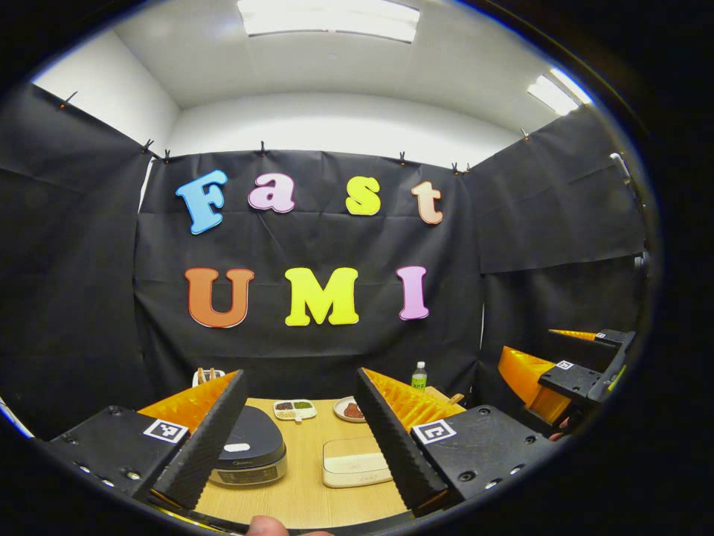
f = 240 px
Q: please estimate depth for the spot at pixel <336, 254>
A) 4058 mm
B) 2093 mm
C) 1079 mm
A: C
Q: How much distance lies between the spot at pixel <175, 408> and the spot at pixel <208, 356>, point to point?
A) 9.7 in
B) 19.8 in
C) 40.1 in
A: C
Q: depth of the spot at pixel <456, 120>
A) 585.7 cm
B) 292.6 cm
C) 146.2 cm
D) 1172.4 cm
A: C
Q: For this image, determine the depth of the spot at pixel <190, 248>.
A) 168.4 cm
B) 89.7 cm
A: B
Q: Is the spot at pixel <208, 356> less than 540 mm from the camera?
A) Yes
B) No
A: B
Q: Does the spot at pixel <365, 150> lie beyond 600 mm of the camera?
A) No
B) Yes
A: B
